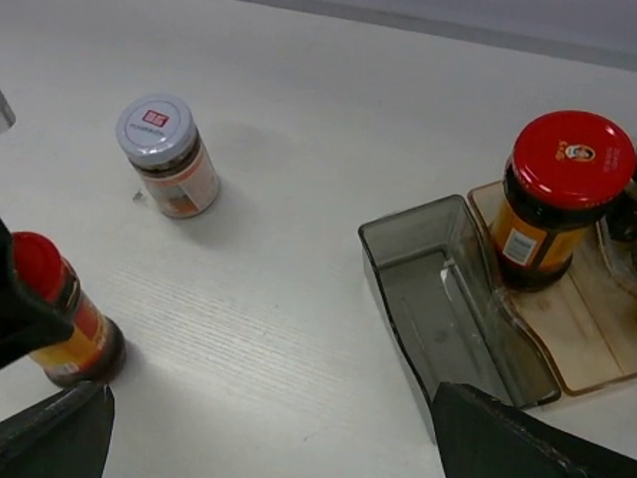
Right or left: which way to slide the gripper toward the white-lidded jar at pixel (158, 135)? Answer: left
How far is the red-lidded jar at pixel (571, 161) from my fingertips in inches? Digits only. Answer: 10.5
